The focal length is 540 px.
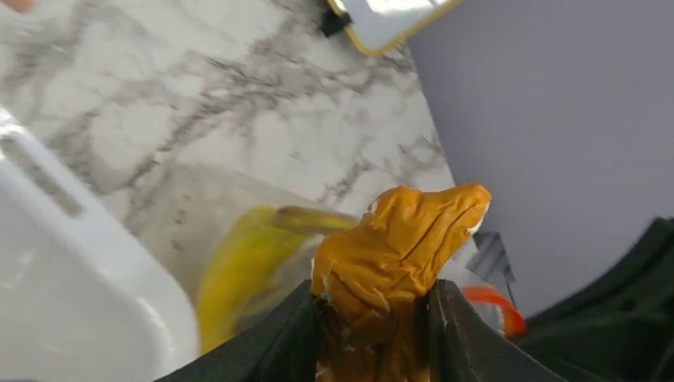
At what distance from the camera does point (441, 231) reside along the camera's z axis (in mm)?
129

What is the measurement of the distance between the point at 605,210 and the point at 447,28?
0.318m

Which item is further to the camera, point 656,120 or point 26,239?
point 656,120

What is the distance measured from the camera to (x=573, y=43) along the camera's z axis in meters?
0.612

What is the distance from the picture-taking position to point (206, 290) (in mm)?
353

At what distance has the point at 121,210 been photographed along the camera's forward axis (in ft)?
1.265

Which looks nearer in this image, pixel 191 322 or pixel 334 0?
pixel 191 322

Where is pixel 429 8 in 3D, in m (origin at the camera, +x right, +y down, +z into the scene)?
(0.096, -0.187, 0.551)

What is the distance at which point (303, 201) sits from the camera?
0.512 m

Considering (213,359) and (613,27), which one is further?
(613,27)

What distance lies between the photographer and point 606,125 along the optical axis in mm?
631

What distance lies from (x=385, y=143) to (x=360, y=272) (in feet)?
1.625

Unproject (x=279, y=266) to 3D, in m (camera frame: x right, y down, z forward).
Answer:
(-0.036, 0.048, 0.344)

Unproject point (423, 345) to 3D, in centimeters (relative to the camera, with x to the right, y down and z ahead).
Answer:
(2.2, 4.0, 13.4)

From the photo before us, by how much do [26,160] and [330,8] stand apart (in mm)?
414

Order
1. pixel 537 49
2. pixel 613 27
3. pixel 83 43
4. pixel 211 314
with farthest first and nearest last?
pixel 537 49, pixel 613 27, pixel 83 43, pixel 211 314

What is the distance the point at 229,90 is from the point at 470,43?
35.7cm

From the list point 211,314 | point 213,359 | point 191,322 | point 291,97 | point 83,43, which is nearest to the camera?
point 213,359

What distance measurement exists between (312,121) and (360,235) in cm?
40.7

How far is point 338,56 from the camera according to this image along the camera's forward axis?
57.2 cm

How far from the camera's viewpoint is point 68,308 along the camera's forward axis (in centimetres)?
24.9

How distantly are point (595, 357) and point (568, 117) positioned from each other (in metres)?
0.480

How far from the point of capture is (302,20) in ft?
1.766
